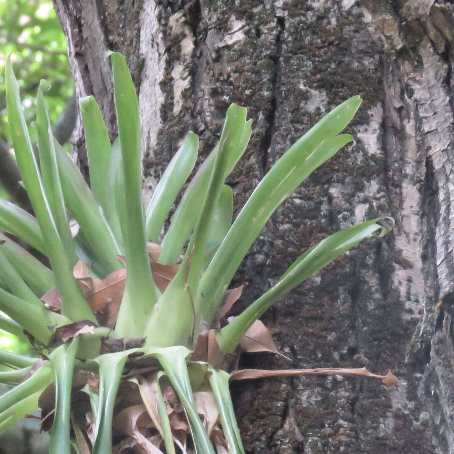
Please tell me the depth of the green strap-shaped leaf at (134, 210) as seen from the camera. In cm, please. 114.1 centimeters.
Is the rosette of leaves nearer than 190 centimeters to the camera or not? Yes.
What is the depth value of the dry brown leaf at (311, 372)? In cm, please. 115.7 centimeters.
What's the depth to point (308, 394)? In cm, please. 118.8 centimeters.
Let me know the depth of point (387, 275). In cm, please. 123.5 centimeters.
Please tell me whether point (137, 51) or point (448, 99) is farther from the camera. Point (137, 51).
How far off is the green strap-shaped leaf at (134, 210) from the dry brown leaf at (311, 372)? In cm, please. 26.1 centimeters.
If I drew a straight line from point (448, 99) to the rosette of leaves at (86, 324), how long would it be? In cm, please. 48.2 centimeters.
